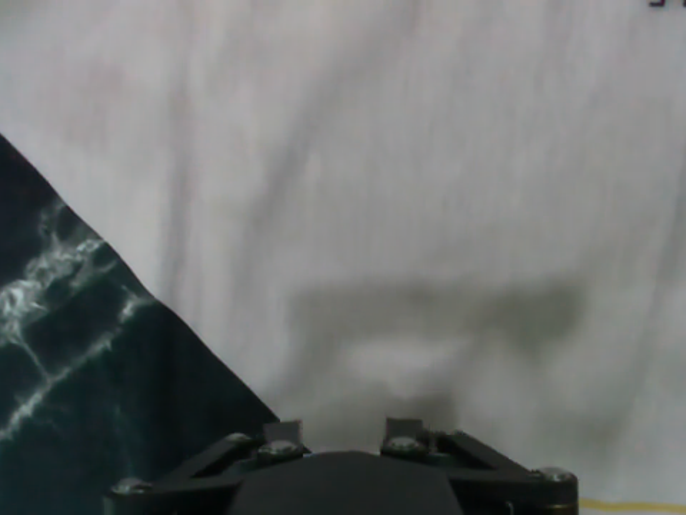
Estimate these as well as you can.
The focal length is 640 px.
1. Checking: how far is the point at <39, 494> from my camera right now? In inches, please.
Around 13.1 in.
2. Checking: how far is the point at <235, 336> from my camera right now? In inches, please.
Around 12.2 in.
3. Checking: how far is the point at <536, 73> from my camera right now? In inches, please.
Around 11.0 in.
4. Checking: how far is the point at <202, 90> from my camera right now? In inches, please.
Around 11.1 in.
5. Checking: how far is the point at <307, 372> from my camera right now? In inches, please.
Around 12.3 in.
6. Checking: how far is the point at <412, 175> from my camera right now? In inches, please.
Around 11.4 in.
